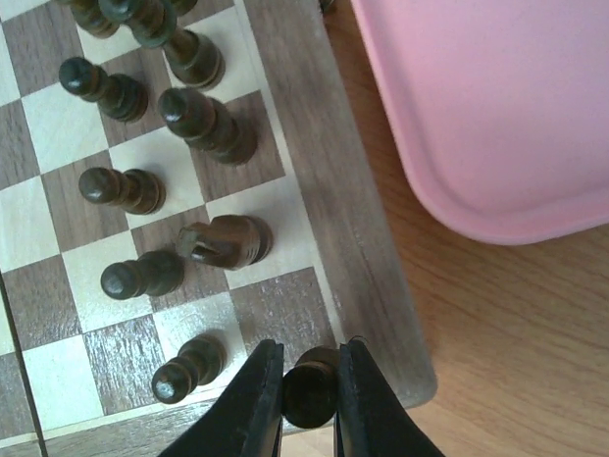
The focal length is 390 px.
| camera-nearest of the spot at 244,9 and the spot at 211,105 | The spot at 211,105. |
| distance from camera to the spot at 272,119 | 12.8 cm. |
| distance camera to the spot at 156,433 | 13.6 cm. |
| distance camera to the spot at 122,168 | 13.8 cm. |
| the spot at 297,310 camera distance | 12.6 cm. |
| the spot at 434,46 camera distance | 13.8 cm. |
